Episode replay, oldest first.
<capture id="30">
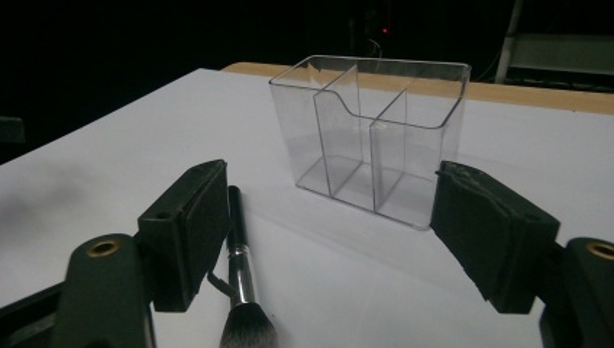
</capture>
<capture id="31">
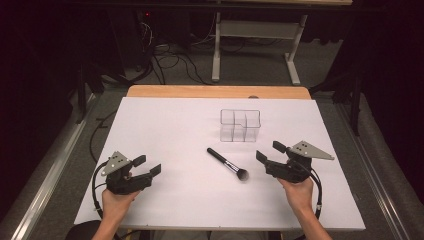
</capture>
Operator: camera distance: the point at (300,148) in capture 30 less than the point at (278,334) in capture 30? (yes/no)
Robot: No.
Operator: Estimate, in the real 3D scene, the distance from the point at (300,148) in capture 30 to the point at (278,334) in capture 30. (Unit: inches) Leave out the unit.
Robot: 5.4
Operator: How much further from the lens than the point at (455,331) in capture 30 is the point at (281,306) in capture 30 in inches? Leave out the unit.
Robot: 1.1
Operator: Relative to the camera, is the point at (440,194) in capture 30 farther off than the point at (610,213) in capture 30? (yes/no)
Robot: No.
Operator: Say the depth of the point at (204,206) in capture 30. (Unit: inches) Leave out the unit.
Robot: 3.2
